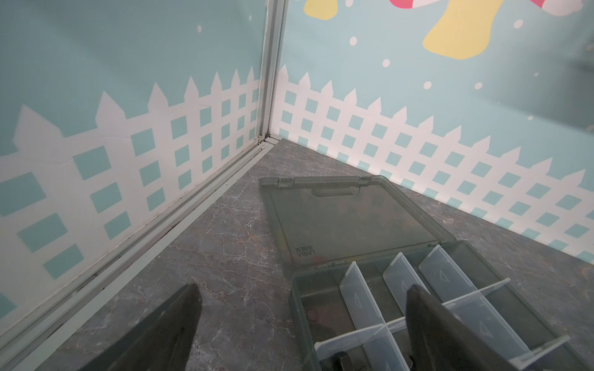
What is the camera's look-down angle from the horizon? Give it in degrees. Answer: 38
